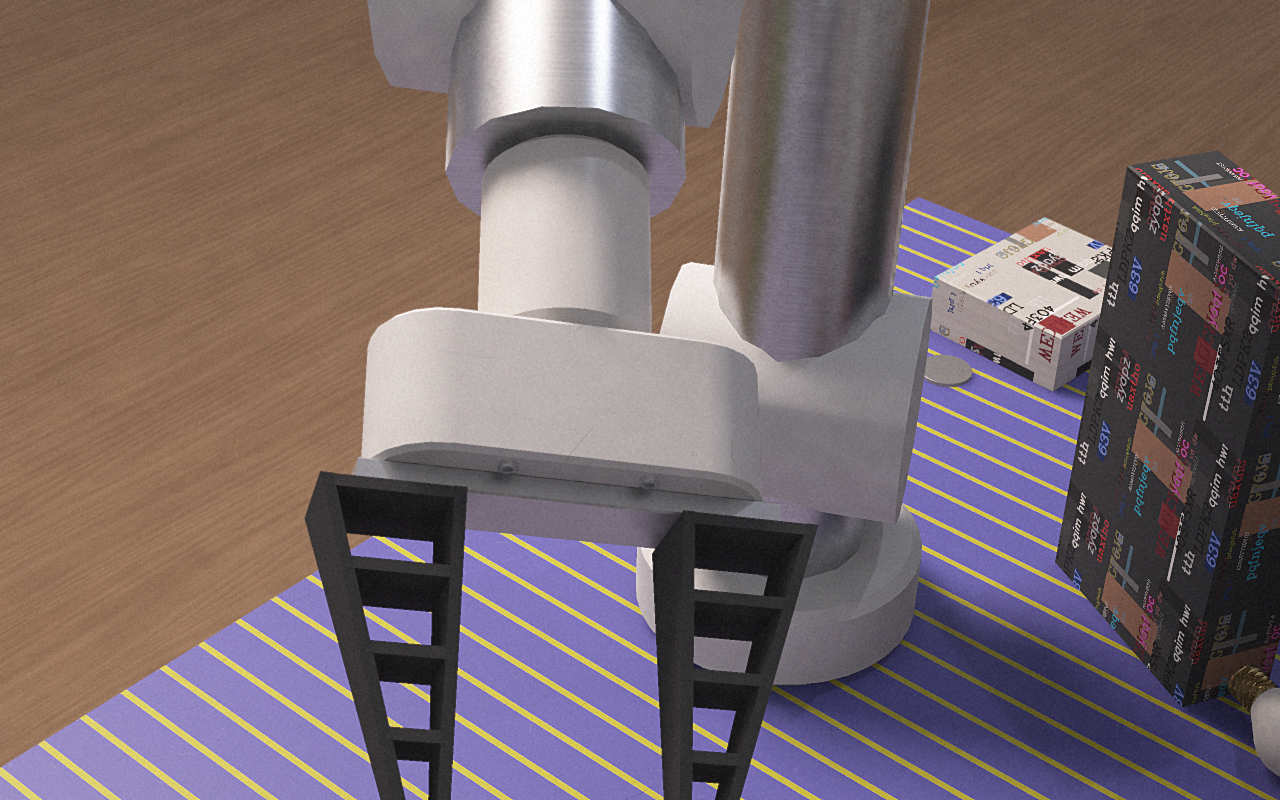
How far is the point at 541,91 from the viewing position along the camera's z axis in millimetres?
510

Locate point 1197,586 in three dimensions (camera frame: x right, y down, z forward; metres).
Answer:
(0.195, 0.065, 0.719)

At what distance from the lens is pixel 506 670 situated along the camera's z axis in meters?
0.750

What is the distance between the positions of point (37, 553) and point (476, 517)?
1544 millimetres

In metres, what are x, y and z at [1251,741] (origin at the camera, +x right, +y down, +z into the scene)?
(0.217, 0.121, 0.730)

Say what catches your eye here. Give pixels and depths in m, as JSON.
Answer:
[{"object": "box", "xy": [1184, 429], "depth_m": 0.709}]

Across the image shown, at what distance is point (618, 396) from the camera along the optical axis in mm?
486

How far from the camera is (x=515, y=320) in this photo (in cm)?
48.8

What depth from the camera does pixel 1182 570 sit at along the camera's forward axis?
0.726 metres

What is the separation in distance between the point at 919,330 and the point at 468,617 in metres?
0.206

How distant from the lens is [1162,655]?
749mm

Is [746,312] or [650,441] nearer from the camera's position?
[650,441]

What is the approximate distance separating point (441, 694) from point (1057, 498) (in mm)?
447

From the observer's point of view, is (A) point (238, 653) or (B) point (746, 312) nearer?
(B) point (746, 312)

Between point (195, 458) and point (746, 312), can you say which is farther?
point (195, 458)

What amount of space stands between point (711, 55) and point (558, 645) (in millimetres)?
278

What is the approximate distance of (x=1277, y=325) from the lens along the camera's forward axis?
2.140ft

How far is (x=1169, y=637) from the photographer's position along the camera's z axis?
0.742 metres
